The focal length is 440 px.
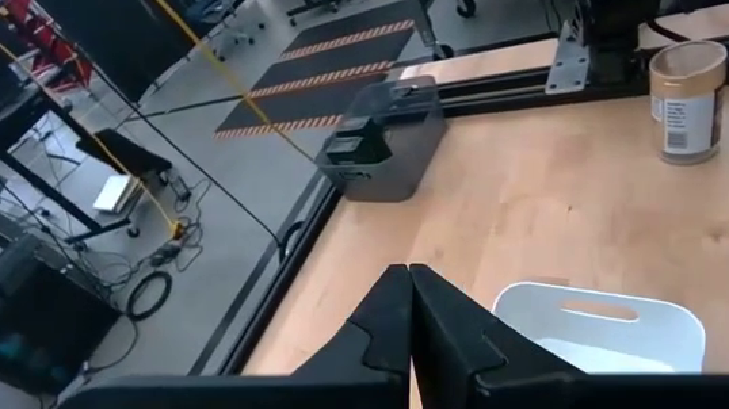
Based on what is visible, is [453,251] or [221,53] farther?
[221,53]

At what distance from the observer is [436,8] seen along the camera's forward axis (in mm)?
3133

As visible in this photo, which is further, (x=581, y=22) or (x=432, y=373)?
(x=581, y=22)

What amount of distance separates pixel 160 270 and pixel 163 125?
89.24 inches

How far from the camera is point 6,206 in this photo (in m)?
2.86

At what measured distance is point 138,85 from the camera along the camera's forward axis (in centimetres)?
494.3

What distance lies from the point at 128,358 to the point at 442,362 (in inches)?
92.52

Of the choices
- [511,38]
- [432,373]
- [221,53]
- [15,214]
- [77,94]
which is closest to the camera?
[432,373]

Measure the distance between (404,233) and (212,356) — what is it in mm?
1506

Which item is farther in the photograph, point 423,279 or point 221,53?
point 221,53

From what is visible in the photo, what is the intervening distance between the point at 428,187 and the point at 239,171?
240.1cm

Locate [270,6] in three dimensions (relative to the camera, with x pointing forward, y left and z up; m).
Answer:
(5.159, 1.103, 2.323)

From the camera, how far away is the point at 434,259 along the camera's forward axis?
20.56 inches

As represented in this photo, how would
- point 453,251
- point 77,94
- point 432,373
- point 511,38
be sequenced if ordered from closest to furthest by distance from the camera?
point 432,373 < point 453,251 < point 511,38 < point 77,94

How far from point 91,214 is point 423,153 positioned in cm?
307.6

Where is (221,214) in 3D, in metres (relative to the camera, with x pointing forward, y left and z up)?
(2.557, 0.835, -0.060)

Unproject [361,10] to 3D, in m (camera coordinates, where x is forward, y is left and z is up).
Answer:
(3.924, 0.031, 1.727)

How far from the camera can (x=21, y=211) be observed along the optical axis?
2918 millimetres

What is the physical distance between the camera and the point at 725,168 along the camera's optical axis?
43.7 centimetres

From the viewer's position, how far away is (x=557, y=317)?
36.3 centimetres

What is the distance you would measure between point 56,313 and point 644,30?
248.3 centimetres

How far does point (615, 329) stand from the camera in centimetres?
33.8

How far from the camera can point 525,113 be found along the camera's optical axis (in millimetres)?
635
